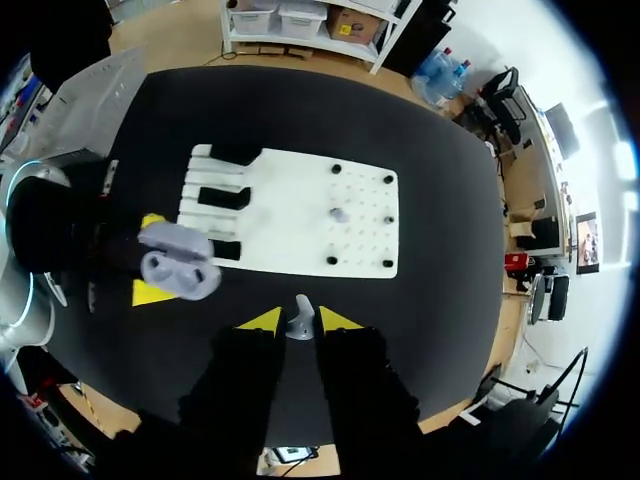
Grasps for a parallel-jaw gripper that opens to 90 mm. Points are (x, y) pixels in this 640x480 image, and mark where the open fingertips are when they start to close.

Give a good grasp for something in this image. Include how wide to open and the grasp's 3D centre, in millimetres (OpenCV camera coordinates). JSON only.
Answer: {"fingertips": [[325, 206], [347, 228]], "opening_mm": 39, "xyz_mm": [36, -19, 260]}

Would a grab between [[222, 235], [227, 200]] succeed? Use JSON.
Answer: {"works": false, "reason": "finger_hits_object"}

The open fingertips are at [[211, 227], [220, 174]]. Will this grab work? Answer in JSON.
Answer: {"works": true}

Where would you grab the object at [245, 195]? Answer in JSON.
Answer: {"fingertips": [[224, 218], [229, 184]]}

